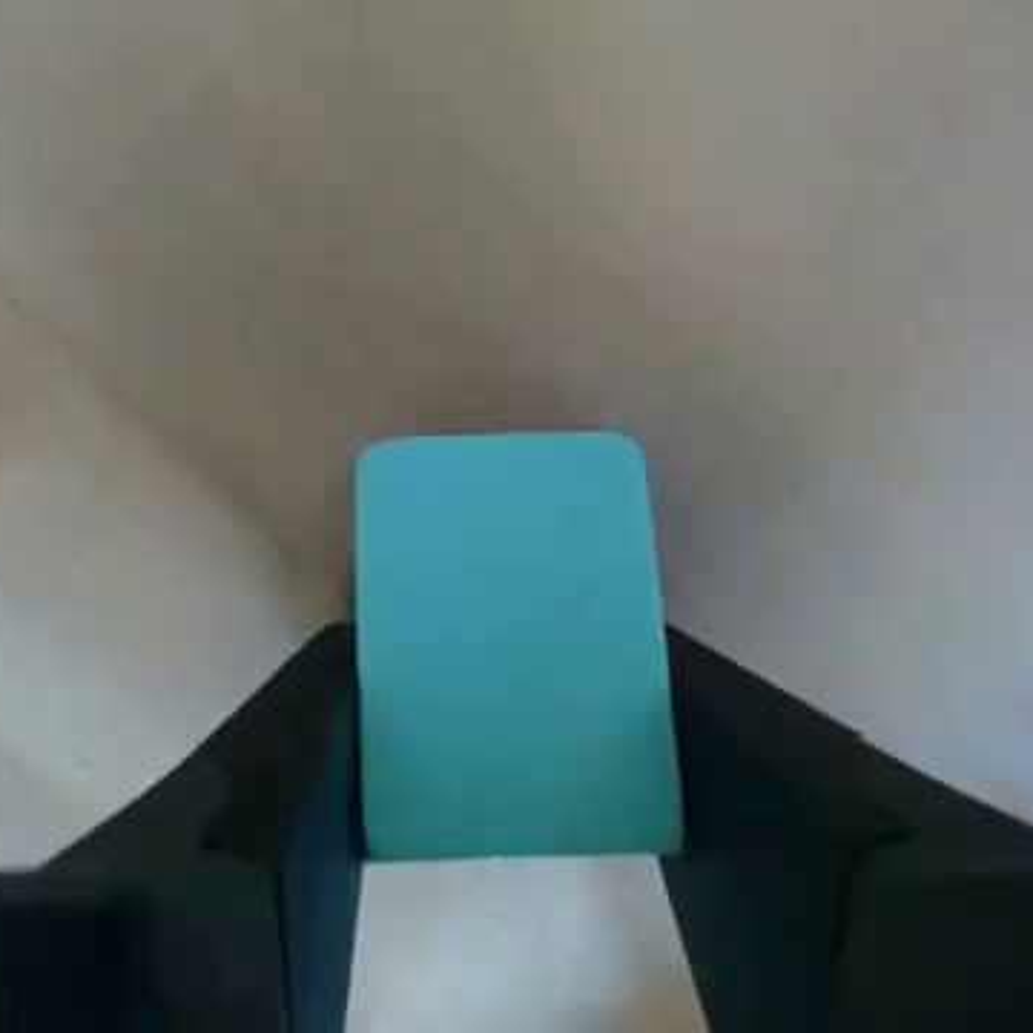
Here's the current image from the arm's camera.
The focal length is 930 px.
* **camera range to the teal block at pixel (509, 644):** 9 cm
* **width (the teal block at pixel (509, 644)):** 3 cm
